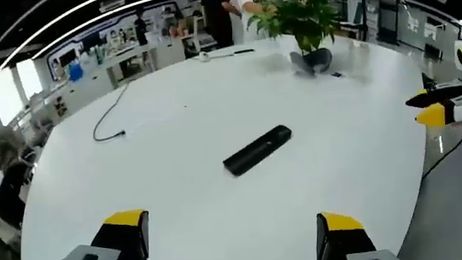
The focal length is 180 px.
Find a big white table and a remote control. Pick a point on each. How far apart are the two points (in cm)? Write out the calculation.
Big white table: pixel (208, 211), depth ≈ 24.9 cm
Remote control: pixel (257, 149), depth ≈ 33.0 cm
Difference across the image ≈ 11.8 cm
Depth difference = 33.0 − 24.9 = 8.1 cm
Total distance = √(difference across the image² + depth difference²) = √(11.8² + 8.1²) = 14.3 cm
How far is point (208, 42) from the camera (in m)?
2.541
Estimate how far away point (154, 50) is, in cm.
224.6
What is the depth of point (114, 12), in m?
3.160
